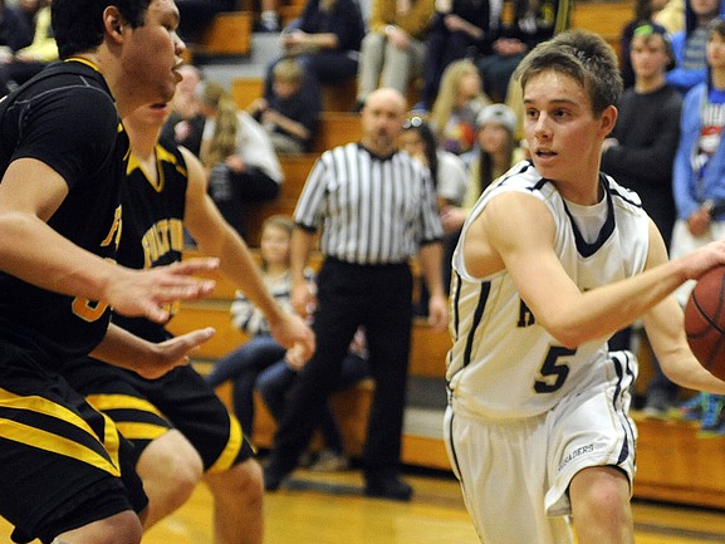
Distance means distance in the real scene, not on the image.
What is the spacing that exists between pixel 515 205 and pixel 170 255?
144 centimetres

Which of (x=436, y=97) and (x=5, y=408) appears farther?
(x=436, y=97)

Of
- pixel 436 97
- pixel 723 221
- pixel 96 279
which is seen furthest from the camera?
pixel 436 97

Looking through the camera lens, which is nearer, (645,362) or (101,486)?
(101,486)

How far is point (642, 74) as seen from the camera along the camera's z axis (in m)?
7.07

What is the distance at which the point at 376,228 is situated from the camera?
23.6 feet

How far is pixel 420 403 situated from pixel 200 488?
1.54 metres

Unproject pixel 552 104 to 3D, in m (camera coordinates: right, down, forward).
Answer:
(0.50, -0.44, 3.40)

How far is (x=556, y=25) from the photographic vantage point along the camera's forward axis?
30.5ft

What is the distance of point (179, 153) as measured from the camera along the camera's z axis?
4.35m

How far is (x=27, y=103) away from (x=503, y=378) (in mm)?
1582

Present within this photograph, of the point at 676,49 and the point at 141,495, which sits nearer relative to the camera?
the point at 141,495

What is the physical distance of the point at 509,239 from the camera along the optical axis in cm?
327

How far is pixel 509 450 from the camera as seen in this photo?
365cm

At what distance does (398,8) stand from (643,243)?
22.9 ft

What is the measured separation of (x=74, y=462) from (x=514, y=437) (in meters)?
1.36

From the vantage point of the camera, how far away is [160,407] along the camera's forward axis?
4304mm

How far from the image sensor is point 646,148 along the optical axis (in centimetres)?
703

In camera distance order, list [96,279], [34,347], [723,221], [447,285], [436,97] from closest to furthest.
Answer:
1. [96,279]
2. [34,347]
3. [723,221]
4. [447,285]
5. [436,97]

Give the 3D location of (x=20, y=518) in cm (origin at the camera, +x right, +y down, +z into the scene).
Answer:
(-74, 53, 277)

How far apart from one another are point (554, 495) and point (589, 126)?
0.99 m

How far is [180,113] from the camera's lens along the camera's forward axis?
29.8ft

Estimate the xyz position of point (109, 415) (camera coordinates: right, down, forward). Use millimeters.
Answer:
(-794, 450, 4029)
